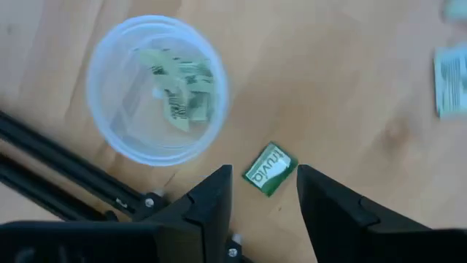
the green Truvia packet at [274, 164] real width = 2 in
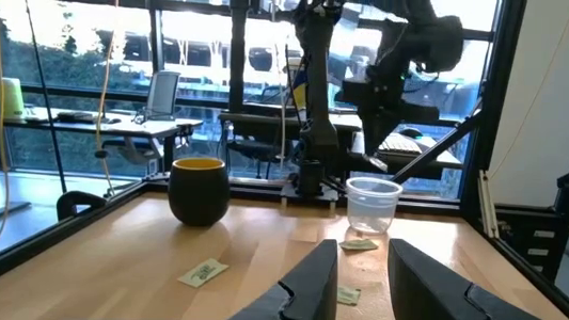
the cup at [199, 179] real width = 4 in
